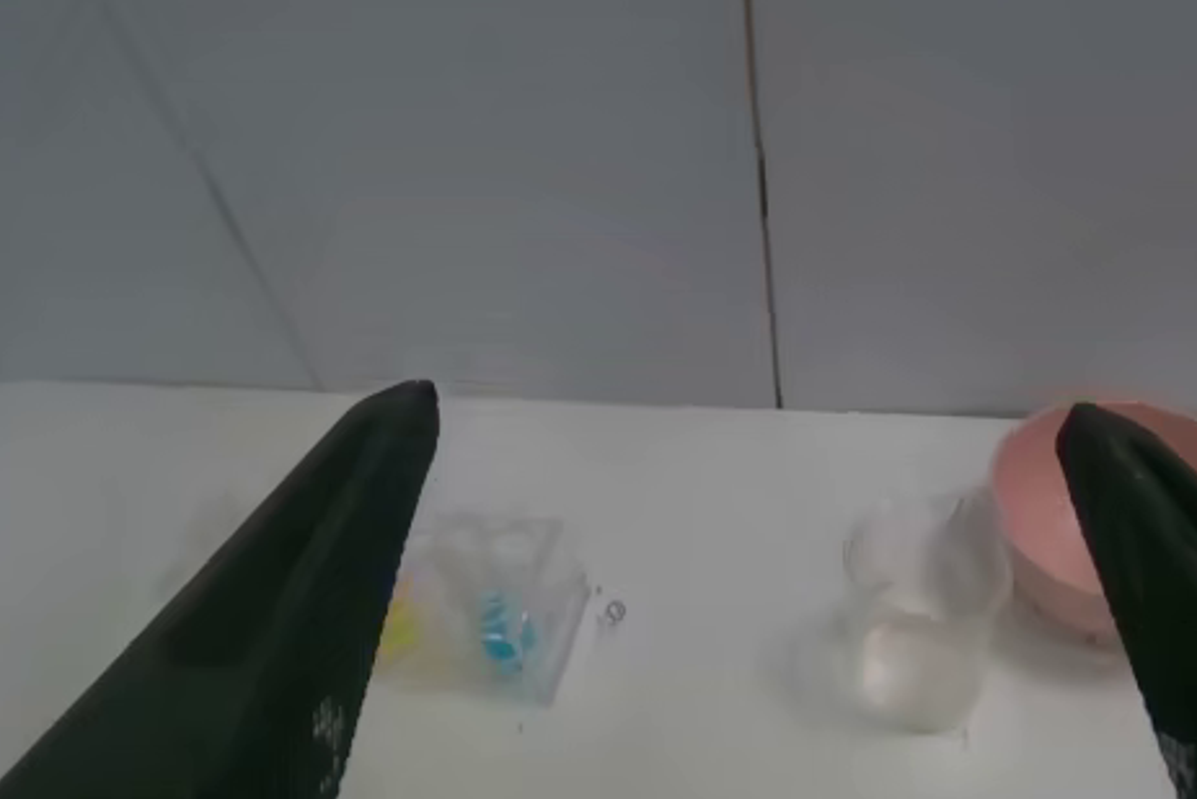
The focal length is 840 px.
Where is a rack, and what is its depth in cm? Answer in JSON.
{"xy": [492, 603], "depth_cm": 46.4}
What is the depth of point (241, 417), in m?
0.719
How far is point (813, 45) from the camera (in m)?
0.439
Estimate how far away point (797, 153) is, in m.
0.484
